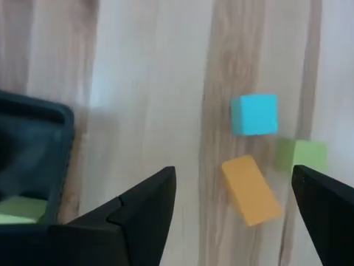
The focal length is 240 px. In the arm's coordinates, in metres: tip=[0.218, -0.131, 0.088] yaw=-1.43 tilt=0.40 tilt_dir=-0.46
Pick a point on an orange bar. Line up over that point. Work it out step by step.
Orange bar: at (251, 189)
Spot straight below the gripper: (198, 155)
Gap right in the picture ≈ 0.038 m
Gap up in the picture ≈ -0.026 m
Picture right, in the arm's axes = (cos(yaw), sin(yaw)) = (cos(-1.43), sin(-1.43)) = (0.140, -0.990)
Picture up, in the arm's axes = (-sin(yaw), cos(yaw)) = (0.990, 0.140)
Move = gap right * picture right + gap up * picture up = 0.038 * (0.140, -0.990) + (-0.026) * (0.990, 0.140) = (-0.020, -0.041) m
New position = tip + move = (0.218, -0.131) + (-0.020, -0.041) = (0.198, -0.172) m
Length of the move = sqrt((-0.020)^2 + (-0.041)^2) = 0.046 m
Already lined up (within 0.02 m)? 0.046 >= 0.02, so no
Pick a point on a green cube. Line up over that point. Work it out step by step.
Green cube: at (301, 154)
Spot straight below the gripper: (198, 155)
Gap right in the picture ≈ 0.078 m
Gap up in the picture ≈ 0.001 m
Picture right, in the arm's axes = (cos(yaw), sin(yaw)) = (cos(-1.43), sin(-1.43)) = (0.140, -0.990)
Picture up, in the arm's axes = (-sin(yaw), cos(yaw)) = (0.990, 0.140)
Move = gap right * picture right + gap up * picture up = 0.078 * (0.140, -0.990) + 0.001 * (0.990, 0.140) = (0.012, -0.077) m
New position = tip + move = (0.218, -0.131) + (0.012, -0.077) = (0.230, -0.208) m
Length of the move = sqrt(0.012^2 + (-0.077)^2) = 0.078 m
Already lined up (within 0.02 m)? 0.078 >= 0.02, so no
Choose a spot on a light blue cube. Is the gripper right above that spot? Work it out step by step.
Light blue cube: at (254, 115)
Spot straight below the gripper: (198, 155)
Gap right in the picture ≈ 0.038 m
Gap up in the picture ≈ 0.033 m
Picture right, in the arm's axes = (cos(yaw), sin(yaw)) = (cos(-1.43), sin(-1.43)) = (0.140, -0.990)
Picture up, in the arm's axes = (-sin(yaw), cos(yaw)) = (0.990, 0.140)
Move = gap right * picture right + gap up * picture up = 0.038 * (0.140, -0.990) + 0.033 * (0.990, 0.140) = (0.038, -0.033) m
New position = tip + move = (0.218, -0.131) + (0.038, -0.033) = (0.256, -0.164) m
Length of the move = sqrt(0.038^2 + (-0.033)^2) = 0.050 m
Lined up (within 0.02 m)? 0.050 >= 0.02, so no
